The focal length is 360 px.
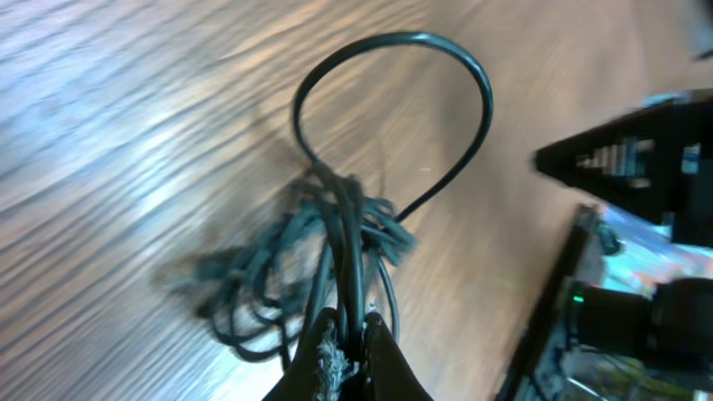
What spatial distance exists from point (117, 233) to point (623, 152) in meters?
0.266

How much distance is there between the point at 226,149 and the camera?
188 mm

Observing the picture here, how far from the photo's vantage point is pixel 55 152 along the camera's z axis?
0.474 feet

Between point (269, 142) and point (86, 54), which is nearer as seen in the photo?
point (86, 54)

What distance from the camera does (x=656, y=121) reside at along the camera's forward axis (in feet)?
0.628

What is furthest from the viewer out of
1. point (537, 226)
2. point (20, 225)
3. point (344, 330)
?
point (537, 226)

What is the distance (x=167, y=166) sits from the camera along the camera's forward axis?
0.170 m

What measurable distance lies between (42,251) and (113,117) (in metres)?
0.061

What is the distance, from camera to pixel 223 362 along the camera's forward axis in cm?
18.6

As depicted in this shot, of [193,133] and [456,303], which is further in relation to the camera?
[456,303]

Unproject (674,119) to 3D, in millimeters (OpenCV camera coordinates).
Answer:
(165, -42, 186)

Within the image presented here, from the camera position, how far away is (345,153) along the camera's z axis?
9.28 inches

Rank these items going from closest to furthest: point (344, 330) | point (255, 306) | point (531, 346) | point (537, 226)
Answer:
point (344, 330)
point (255, 306)
point (531, 346)
point (537, 226)

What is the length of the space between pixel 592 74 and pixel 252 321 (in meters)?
0.554

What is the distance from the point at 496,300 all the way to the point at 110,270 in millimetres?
315

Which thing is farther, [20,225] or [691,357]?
[691,357]

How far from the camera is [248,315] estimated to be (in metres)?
0.194

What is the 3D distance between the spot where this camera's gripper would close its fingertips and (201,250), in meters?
0.114

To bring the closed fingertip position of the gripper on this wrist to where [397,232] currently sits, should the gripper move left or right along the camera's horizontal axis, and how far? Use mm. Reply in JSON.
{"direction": "right", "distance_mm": 29}

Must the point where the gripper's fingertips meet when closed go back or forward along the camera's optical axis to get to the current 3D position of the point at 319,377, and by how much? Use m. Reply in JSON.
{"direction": "back", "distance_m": 0.035}

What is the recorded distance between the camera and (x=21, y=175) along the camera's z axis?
5.45 inches

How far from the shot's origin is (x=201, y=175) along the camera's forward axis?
0.589 ft

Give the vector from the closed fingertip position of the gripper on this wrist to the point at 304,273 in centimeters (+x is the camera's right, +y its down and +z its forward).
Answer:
(-3.1, 0.9, 12.1)

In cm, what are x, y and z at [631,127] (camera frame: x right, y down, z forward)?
(15.2, -4.1, 19.9)

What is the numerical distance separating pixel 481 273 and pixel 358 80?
0.207 metres

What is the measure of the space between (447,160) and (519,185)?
12.2 cm

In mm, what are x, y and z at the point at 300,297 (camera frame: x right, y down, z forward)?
(-34, 57, 213)
